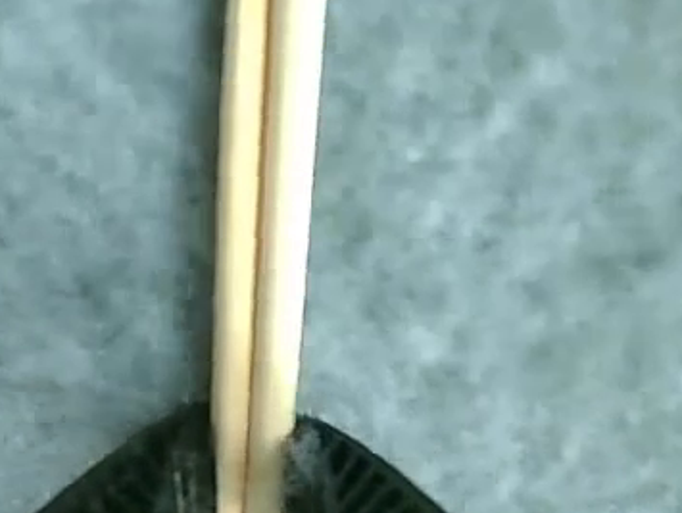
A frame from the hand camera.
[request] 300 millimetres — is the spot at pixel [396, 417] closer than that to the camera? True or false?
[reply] True.
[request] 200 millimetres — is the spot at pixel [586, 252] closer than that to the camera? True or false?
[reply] True.
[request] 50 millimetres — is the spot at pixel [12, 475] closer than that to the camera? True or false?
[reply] False.
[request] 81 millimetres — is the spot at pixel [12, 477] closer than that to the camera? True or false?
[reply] False.
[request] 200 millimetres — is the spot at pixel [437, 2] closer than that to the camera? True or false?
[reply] True.
